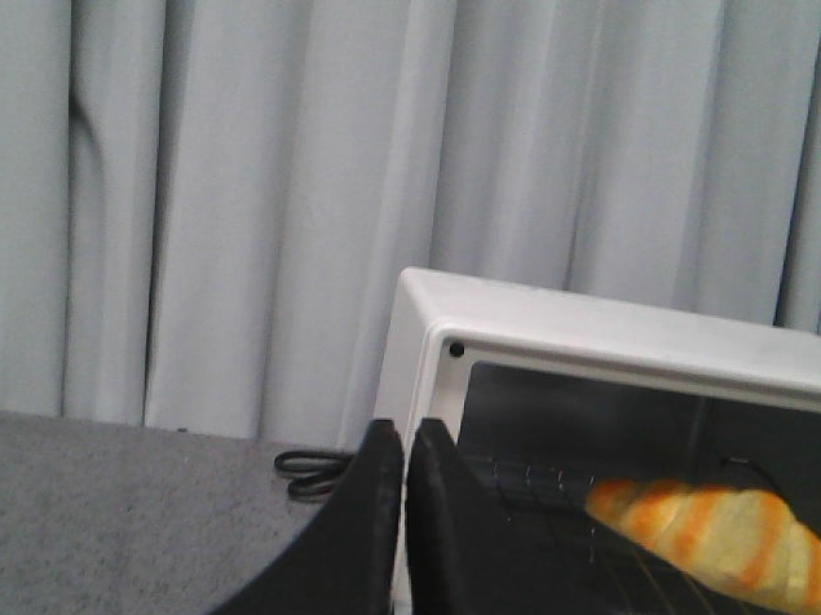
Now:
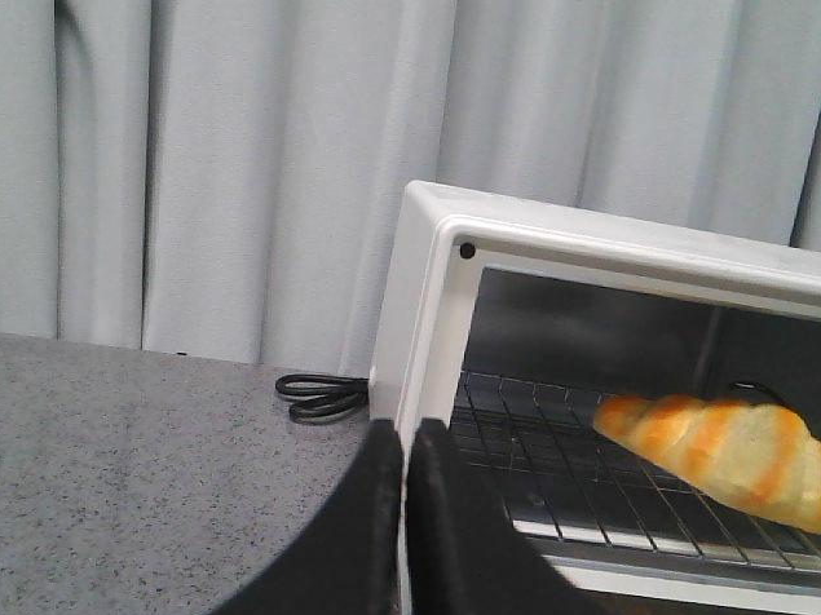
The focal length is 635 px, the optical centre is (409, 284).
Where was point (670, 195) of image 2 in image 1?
[655, 273]
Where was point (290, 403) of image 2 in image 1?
[289, 480]
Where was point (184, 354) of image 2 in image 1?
[184, 431]
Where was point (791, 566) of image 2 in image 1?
out of view
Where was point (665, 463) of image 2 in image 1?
[655, 547]
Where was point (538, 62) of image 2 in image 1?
[525, 151]
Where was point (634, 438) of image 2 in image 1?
[624, 523]
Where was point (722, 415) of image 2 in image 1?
[708, 500]
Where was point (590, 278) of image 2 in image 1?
[574, 372]
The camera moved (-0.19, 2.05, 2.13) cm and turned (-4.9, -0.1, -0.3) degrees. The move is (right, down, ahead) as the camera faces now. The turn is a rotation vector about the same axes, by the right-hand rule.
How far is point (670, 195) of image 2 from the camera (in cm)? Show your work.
Same point in image 1: (655, 273)
Lens distortion: small
Without the rotation = (655, 273) rotated by (4.9, 0.1, 0.3) degrees = (658, 220)
Shift in y = 220 - 195 = 25 px
Pixels from centre = 220 - 284 = -64 px
Depth = (focal length · move down - pixels from centre · move ahead) / shift = (635 · 2.05 - (-64) · 2.13) / 25 = (1301.75 - (-136.32)) / 25 = 1438.07 / 25 = 57.5 cm
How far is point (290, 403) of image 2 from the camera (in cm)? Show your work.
Same point in image 1: (289, 480)
Lens distortion: small
Without the rotation = (289, 480) rotated by (4.9, 0.1, 0.3) degrees = (292, 421)
Shift in y = 421 - 403 = 18 px
Pixels from centre = 421 - 284 = 137 px
Depth = (focal length · move down - pixels from centre · move ahead) / shift = (635 · 2.05 - 137 · 2.13) / 18 = (1301.75 - 291.81) / 18 = 1009.94 / 18 = 56.1 cm
